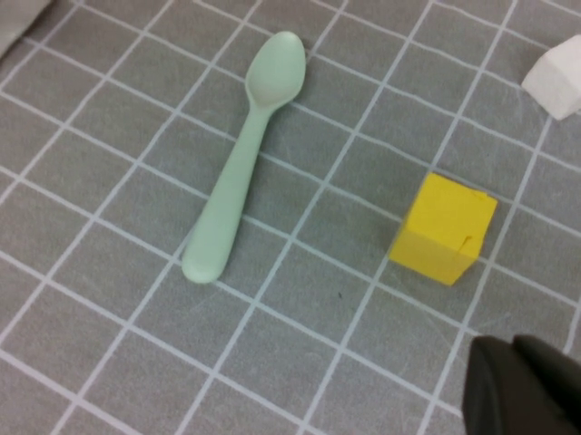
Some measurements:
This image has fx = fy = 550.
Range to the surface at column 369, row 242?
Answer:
29.2 cm
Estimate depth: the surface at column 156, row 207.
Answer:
29.4 cm
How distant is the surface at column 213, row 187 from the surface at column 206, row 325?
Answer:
7.7 cm
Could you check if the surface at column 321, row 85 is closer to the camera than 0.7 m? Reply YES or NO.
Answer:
YES
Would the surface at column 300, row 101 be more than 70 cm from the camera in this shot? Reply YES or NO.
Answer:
NO
